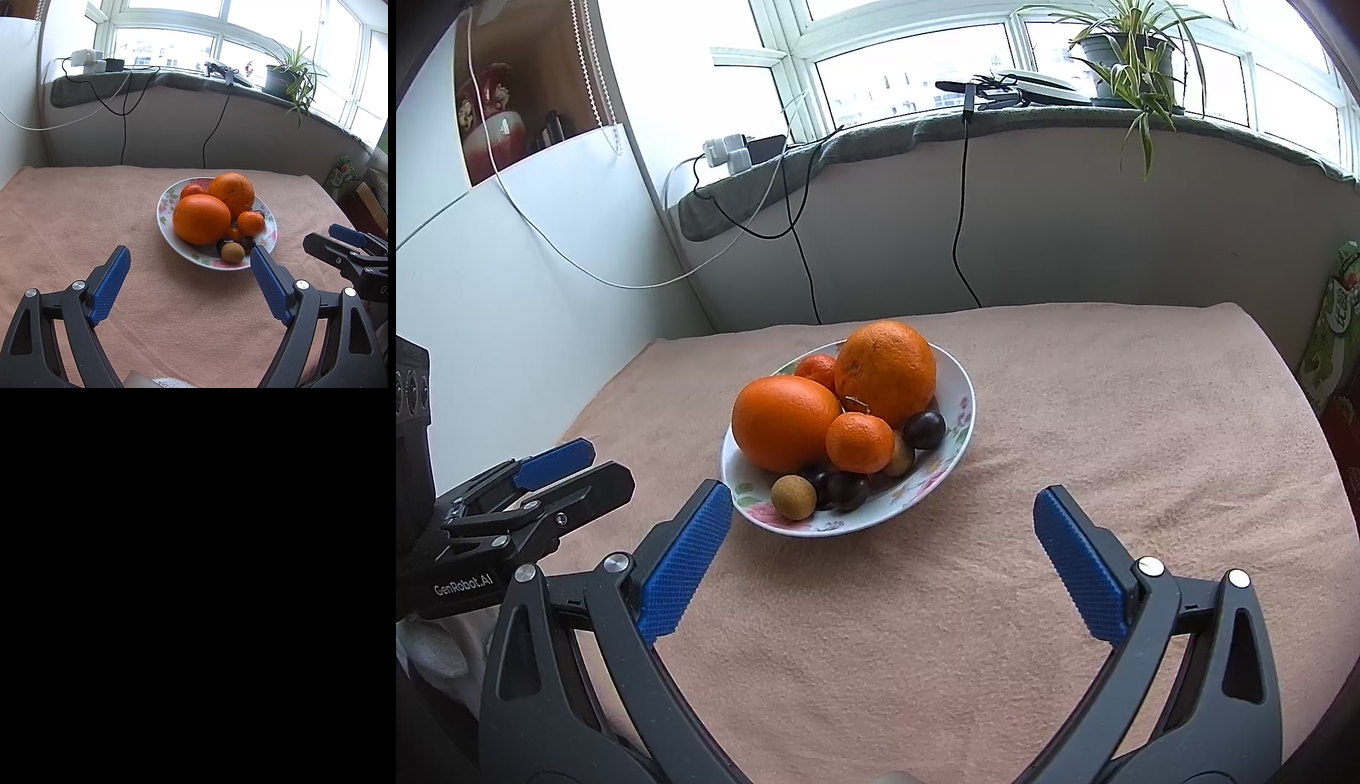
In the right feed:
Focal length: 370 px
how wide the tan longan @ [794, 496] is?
about 0.026 m
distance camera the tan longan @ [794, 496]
about 0.189 m
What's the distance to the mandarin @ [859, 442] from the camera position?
about 0.191 m
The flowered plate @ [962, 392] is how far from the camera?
about 0.234 m
